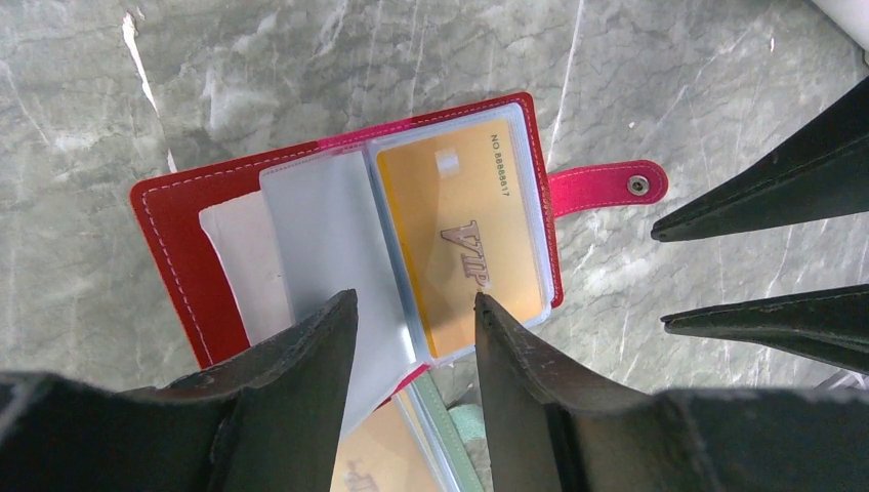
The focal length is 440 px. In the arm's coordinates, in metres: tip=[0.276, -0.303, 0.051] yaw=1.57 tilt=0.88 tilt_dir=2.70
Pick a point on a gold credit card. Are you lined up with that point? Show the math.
Gold credit card: pixel (462, 235)
Spot straight below the gripper: (388, 287)
Error right in the image: about 0.028 m
Error up in the image: about 0.020 m
Image right, in the arm's axes = (cos(yaw), sin(yaw)) = (cos(1.57), sin(1.57)) = (0.001, 1.000)
Image up, in the arm's axes = (-sin(yaw), cos(yaw)) = (-1.000, 0.001)
Move = error right * image right + error up * image up = 0.028 * (0.001, 1.000) + 0.020 * (-1.000, 0.001) = (-0.020, 0.028) m
Target = tip + move = (0.276, -0.303) + (-0.020, 0.028) = (0.256, -0.275) m
Length of the move = sqrt((-0.020)^2 + 0.028^2) = 0.034 m
Lined up (within 0.02 m)? 0.034 >= 0.02, so no
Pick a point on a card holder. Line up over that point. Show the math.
Card holder: pixel (174, 256)
Spot straight below the gripper: (388, 287)
Error right in the image: about -0.070 m
Error up in the image: about 0.018 m
Image right, in the arm's axes = (cos(yaw), sin(yaw)) = (cos(1.57), sin(1.57)) = (0.001, 1.000)
Image up, in the arm's axes = (-sin(yaw), cos(yaw)) = (-1.000, 0.001)
Move = error right * image right + error up * image up = -0.070 * (0.001, 1.000) + 0.018 * (-1.000, 0.001) = (-0.018, -0.070) m
Target = tip + move = (0.276, -0.303) + (-0.018, -0.070) = (0.258, -0.373) m
Length of the move = sqrt((-0.018)^2 + (-0.070)^2) = 0.072 m
Already lined up (within 0.02 m)? 0.072 >= 0.02, so no
